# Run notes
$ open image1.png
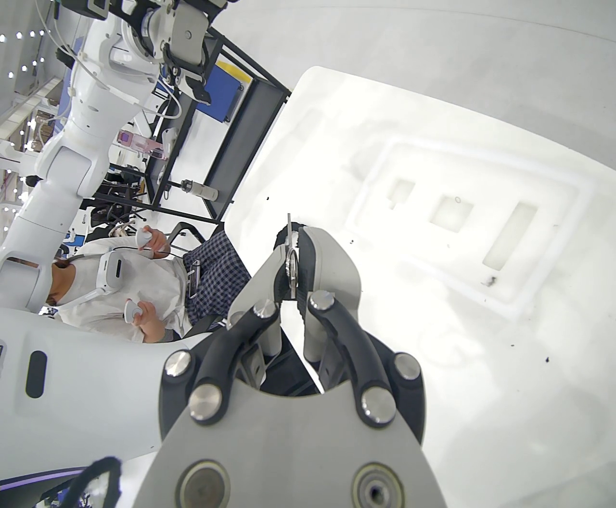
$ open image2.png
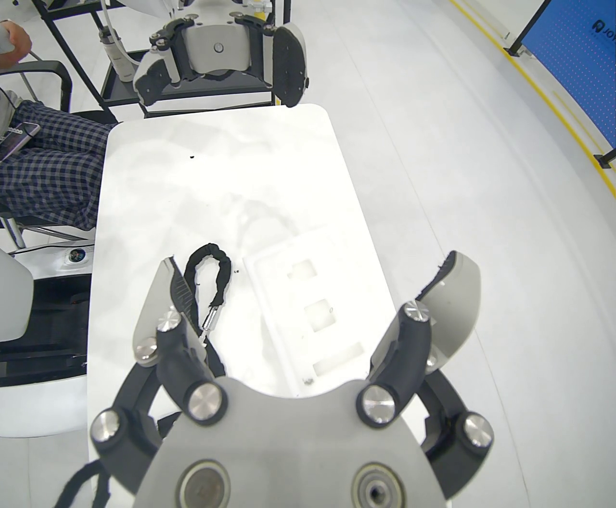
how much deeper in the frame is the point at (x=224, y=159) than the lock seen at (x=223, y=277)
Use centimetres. 10.9 centimetres.
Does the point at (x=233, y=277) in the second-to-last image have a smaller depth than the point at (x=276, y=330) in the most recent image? No.
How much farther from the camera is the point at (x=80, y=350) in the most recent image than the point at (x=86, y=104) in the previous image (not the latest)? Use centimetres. 32.5 centimetres.
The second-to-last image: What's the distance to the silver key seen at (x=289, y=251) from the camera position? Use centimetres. 11.9 centimetres.
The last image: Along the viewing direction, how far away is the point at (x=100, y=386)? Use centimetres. 38.0 centimetres.
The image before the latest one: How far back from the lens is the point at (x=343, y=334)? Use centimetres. 7.2 centimetres.
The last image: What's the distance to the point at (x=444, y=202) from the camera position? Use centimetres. 129.6 centimetres.
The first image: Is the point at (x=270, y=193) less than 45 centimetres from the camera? No.
